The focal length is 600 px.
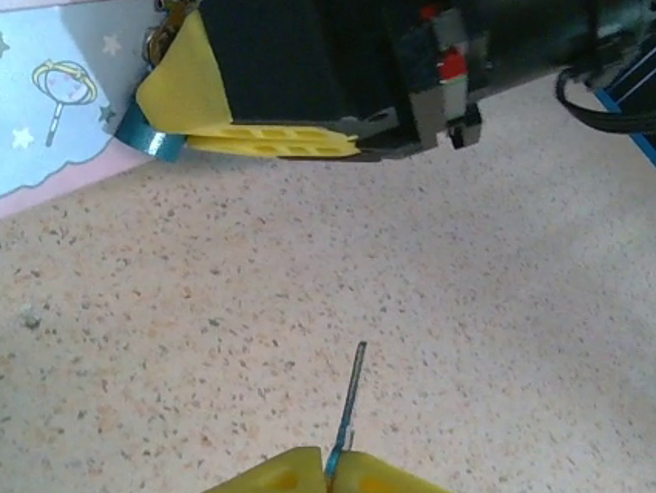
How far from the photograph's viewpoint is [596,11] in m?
0.163

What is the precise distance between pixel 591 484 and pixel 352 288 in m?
0.169

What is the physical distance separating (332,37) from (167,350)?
0.457 ft

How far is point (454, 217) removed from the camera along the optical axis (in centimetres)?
39.9

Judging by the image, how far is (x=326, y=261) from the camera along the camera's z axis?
12.37 inches

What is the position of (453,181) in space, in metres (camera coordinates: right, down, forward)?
(0.087, -0.045, 0.423)

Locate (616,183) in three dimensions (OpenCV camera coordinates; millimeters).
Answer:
(274, -60, 572)

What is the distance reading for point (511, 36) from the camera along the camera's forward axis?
0.546ft

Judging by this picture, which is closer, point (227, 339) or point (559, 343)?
point (227, 339)

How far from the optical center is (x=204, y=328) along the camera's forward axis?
0.254 meters

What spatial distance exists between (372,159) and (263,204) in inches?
4.35

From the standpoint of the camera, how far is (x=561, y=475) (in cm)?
31.3

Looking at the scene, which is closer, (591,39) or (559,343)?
(591,39)

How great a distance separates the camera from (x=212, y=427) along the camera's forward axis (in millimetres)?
231

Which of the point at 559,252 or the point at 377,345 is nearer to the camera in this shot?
the point at 377,345

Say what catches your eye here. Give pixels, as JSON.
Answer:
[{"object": "key", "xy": [352, 390]}]

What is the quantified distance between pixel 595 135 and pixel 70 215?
1.742ft

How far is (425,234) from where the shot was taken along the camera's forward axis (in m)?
0.372
